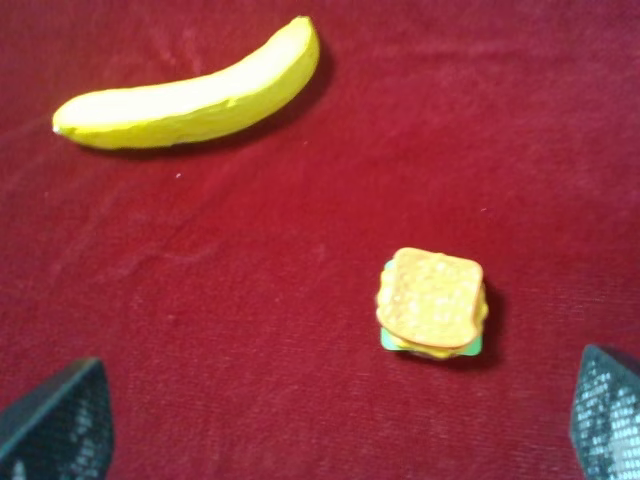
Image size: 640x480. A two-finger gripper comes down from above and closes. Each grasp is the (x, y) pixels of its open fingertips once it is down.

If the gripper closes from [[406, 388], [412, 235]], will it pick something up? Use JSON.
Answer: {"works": true}

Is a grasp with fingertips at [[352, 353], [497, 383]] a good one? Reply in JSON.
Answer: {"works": false, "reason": "slips"}

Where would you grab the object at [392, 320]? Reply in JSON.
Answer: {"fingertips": [[362, 299], [504, 322]]}

